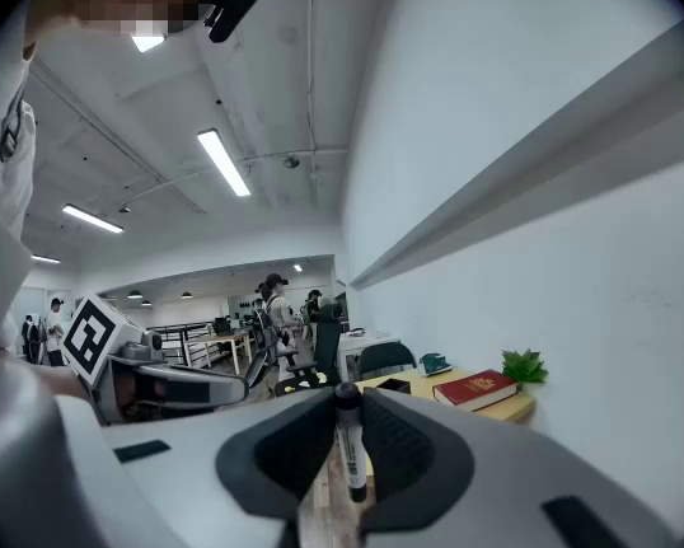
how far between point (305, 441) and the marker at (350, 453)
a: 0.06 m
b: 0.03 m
a
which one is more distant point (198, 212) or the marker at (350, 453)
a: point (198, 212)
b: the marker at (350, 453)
a
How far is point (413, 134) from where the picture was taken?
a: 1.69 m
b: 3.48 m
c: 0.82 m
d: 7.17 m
c
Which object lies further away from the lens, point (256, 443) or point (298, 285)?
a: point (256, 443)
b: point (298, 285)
b
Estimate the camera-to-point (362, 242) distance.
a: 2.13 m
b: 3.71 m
a
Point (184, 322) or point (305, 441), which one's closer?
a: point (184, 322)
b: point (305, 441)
b
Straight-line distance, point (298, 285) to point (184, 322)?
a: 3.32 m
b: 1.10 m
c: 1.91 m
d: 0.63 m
a
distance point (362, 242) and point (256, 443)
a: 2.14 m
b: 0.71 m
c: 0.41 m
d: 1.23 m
a
